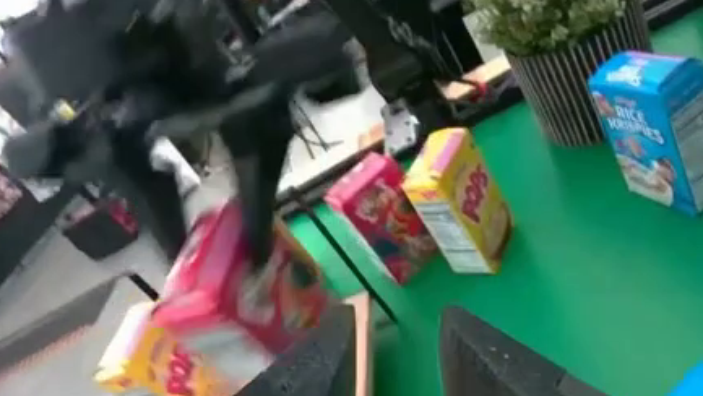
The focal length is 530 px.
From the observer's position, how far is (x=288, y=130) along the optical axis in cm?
27.3

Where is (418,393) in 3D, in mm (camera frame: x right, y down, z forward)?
(56, 166, 435)

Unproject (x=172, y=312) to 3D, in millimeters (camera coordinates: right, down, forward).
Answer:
(-81, 52, 234)

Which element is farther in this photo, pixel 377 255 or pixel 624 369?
pixel 377 255

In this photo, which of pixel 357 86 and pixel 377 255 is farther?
pixel 377 255

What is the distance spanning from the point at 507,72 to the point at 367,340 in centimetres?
48.0

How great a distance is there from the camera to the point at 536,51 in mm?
523

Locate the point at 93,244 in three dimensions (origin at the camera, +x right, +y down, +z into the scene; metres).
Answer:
(-2.084, 0.376, 4.208)

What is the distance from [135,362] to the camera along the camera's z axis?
1.334 feet

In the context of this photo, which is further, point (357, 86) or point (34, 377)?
point (34, 377)

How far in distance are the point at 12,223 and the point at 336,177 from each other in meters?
5.863

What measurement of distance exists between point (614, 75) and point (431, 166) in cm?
15.6

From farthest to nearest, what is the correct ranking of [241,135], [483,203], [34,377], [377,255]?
[34,377] > [377,255] > [483,203] > [241,135]

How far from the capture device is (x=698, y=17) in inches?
25.12

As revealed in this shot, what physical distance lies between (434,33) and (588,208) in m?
0.757

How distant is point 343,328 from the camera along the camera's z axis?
0.091m

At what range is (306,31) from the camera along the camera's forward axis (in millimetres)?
238

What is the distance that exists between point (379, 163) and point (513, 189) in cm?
16.2

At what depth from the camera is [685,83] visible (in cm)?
36.8

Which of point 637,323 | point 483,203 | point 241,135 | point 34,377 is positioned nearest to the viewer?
point 241,135

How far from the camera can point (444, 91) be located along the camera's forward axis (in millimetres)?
759

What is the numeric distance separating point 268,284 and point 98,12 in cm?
13.8

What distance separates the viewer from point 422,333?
48.7 centimetres
